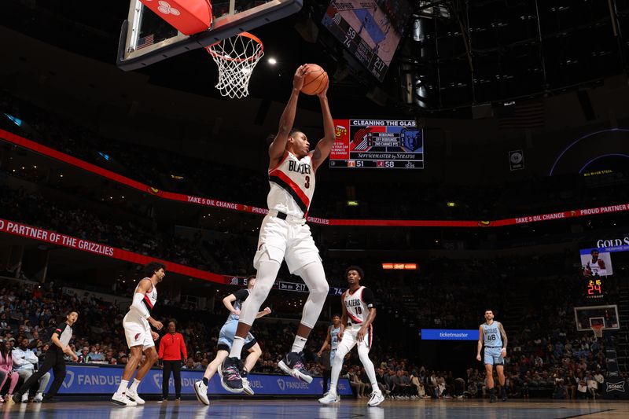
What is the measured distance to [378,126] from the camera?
2578 centimetres

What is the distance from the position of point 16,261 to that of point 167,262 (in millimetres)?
6322

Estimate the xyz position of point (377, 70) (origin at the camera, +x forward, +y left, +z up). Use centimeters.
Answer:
(1709, -198, 436)

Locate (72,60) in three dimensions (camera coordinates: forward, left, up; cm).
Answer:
(2625, 1162, 718)

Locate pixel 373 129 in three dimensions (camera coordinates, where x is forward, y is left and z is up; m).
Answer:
(25.73, -2.76, 3.78)

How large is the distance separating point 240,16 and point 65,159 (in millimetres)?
20345

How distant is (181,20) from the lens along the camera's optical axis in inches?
287

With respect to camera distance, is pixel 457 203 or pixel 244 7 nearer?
pixel 244 7

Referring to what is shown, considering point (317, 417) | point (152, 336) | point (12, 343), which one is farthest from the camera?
point (12, 343)

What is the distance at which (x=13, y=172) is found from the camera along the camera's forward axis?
2669 centimetres

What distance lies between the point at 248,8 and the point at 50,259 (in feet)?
75.3

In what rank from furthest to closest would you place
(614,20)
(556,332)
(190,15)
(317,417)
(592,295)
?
(556,332), (592,295), (614,20), (190,15), (317,417)

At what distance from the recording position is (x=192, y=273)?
26.9 m

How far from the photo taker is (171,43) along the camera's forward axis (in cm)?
754

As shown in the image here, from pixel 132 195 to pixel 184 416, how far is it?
28.3 meters

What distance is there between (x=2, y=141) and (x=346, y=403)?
1914 cm

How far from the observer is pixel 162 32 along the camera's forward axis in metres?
7.75

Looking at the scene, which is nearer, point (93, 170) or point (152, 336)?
point (152, 336)

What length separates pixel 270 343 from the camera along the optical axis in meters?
25.2

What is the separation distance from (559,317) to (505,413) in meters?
24.0

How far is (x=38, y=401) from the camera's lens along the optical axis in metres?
9.62

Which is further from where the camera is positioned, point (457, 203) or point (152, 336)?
point (457, 203)

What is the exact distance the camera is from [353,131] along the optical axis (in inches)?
1021
